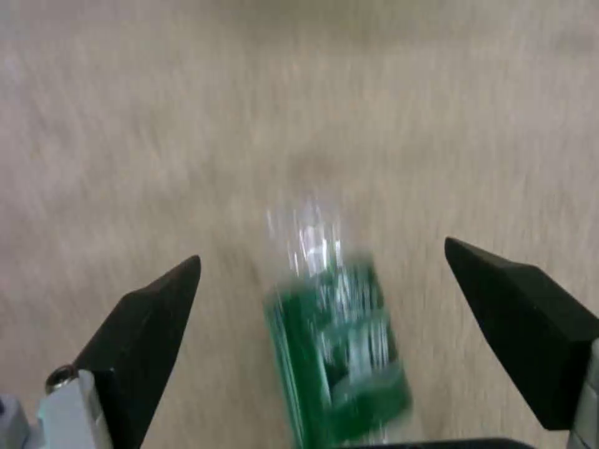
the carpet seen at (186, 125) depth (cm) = 23
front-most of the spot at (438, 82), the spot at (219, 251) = spot at (219, 251)
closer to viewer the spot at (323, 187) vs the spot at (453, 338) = spot at (453, 338)
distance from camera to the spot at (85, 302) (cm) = 18
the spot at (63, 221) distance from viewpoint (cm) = 20
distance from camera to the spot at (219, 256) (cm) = 20
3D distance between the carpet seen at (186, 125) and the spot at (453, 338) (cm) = 21
